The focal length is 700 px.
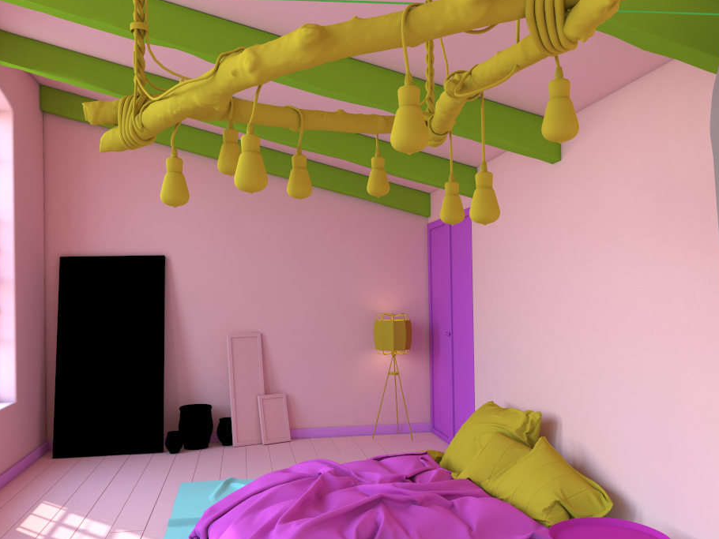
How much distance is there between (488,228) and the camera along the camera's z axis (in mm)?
6559

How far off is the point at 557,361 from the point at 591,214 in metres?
1.16

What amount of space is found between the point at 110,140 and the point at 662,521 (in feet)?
11.3

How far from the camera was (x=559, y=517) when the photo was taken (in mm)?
4198

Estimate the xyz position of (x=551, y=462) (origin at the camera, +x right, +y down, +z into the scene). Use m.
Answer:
(1.25, 1.25, 4.53)

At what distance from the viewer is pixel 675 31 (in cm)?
303

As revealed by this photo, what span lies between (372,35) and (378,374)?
22.7 ft

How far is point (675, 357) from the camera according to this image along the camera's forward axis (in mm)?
3730

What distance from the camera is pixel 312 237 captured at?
27.8 feet

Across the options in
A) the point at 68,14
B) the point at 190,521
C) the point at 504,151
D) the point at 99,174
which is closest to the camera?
the point at 68,14

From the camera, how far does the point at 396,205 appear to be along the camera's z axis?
851 cm

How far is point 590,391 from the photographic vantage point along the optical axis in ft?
15.2

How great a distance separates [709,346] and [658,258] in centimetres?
62

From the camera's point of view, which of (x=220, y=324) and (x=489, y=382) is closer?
(x=489, y=382)

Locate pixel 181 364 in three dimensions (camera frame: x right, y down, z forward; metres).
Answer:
(-2.08, 1.11, 8.15)

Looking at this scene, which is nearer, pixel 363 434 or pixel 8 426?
pixel 8 426

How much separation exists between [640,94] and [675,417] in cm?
184

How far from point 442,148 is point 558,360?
236 centimetres

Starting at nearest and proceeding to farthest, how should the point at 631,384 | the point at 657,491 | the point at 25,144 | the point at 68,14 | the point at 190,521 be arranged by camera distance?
the point at 657,491, the point at 631,384, the point at 68,14, the point at 190,521, the point at 25,144

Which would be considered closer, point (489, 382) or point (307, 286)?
point (489, 382)

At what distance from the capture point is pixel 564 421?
5025mm

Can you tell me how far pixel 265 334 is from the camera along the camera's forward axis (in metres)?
8.33

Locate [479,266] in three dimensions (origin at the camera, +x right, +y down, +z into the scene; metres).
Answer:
(1.17, -0.03, 6.83)
